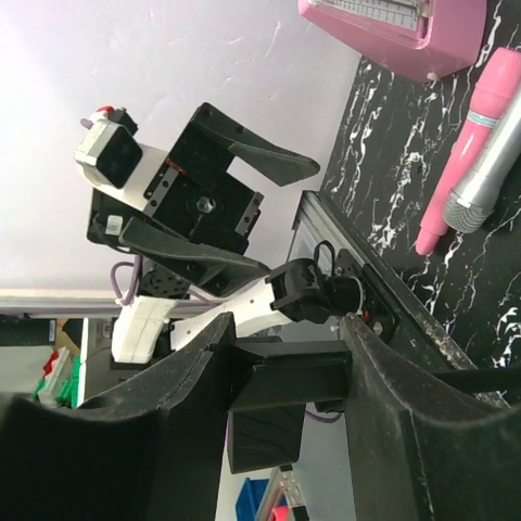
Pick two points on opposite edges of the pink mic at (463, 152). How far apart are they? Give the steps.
Real size: about 23.2 cm
Edges: (416, 249), (514, 51)
Apparent size = sqrt((514 - 416)^2 + (249 - 51)^2) = 221 px
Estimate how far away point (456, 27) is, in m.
0.465
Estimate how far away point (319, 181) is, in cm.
89.1
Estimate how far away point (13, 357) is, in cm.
219.2
